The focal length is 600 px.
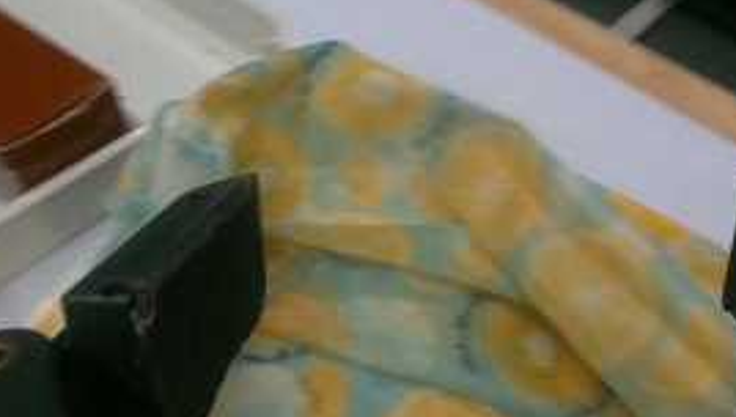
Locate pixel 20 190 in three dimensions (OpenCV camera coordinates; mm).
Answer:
(-125, -7, 232)

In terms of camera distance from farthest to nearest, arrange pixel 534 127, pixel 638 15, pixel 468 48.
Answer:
pixel 638 15, pixel 468 48, pixel 534 127

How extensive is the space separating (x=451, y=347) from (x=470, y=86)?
0.566 ft

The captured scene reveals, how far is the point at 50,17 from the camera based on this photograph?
34.6cm

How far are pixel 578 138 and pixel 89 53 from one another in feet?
0.89

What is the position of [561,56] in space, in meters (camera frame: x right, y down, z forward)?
(0.128, -0.100, 0.378)

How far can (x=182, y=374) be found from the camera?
7.3cm

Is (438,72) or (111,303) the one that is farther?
(438,72)

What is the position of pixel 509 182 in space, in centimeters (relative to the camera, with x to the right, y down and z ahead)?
(5.4, -1.0, 22.2)

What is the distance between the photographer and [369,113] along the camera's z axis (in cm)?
24.2

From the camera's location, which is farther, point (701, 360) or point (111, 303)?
point (701, 360)

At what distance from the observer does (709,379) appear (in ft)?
0.56

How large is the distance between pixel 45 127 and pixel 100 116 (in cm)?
2.0

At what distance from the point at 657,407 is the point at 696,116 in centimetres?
27.6

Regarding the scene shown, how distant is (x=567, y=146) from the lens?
1.072 feet

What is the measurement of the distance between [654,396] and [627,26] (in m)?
1.62

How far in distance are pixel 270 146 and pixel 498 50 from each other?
0.19 metres

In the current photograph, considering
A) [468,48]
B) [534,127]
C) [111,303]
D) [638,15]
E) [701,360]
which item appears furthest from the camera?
[638,15]

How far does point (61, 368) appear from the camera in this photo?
0.07 metres

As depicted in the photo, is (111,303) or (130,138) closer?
(111,303)

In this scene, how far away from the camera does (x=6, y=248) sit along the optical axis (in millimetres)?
231

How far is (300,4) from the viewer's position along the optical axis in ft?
1.25

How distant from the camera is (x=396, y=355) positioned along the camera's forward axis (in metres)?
0.24
